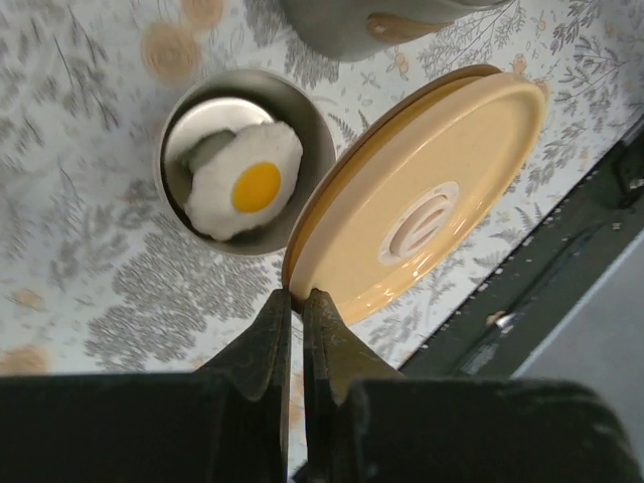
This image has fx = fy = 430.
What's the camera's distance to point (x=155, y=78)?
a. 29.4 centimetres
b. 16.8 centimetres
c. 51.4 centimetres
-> a
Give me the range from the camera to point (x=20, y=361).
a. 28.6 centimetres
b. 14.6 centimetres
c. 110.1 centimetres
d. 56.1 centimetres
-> a
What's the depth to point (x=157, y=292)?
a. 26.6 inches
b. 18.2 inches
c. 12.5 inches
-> c
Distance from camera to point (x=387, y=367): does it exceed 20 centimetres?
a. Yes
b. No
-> b
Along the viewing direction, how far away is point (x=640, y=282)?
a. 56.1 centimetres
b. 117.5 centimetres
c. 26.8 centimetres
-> a
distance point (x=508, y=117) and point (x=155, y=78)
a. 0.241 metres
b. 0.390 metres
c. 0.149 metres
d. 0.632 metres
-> a
